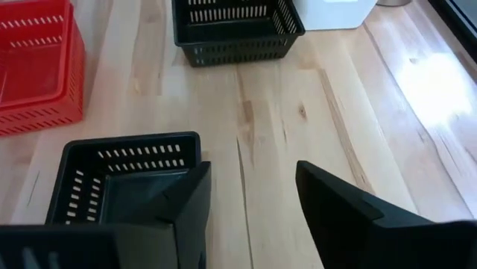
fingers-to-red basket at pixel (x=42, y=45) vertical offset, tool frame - Up by 5.2 centimeters.
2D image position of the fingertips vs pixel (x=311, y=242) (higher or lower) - Higher.
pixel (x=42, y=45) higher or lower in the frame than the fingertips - Higher.
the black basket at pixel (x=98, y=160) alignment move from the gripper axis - Left by 13.2 centimeters and down by 4.1 centimeters.
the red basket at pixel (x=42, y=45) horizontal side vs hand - Left.
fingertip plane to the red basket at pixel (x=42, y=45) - 23.6 centimeters.
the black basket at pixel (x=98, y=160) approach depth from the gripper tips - 9.7 centimeters.
